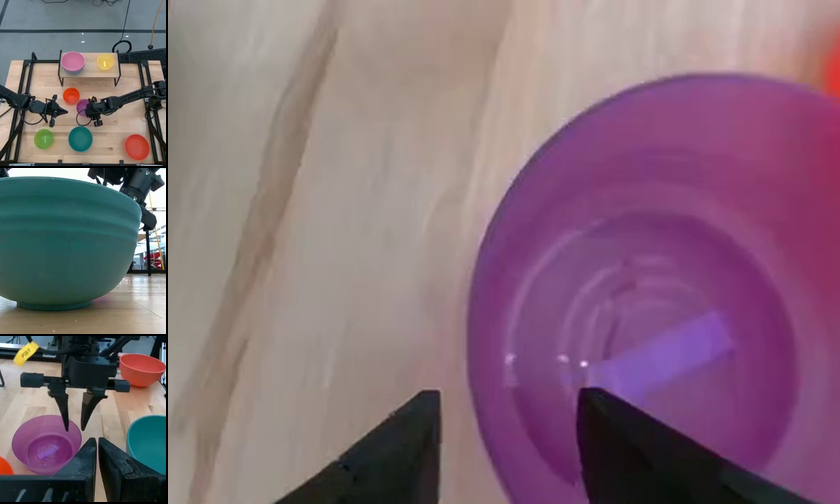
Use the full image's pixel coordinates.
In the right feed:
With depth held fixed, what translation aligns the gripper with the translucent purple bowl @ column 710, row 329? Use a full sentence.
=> Lining the jaws up with the translucent purple bowl @ column 710, row 329 requires a translation of 5.6cm right and 0.1cm up.
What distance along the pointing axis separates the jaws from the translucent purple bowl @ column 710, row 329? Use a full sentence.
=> For the fingertips to be even with the translucent purple bowl @ column 710, row 329, the arm must advance 3.9cm.
